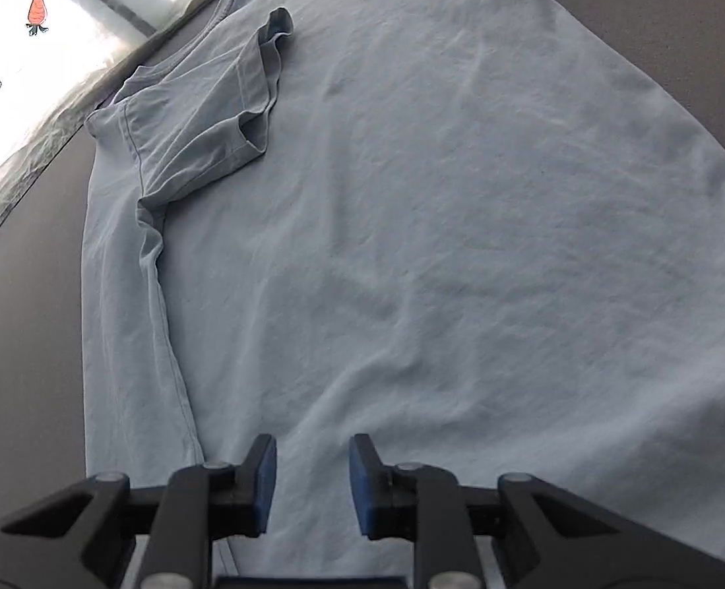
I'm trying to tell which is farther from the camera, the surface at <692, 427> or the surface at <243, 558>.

The surface at <243, 558>

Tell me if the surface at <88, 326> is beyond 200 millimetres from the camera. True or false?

True

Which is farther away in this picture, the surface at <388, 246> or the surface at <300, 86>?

The surface at <300, 86>

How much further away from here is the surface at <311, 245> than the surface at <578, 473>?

Roughly 105 millimetres

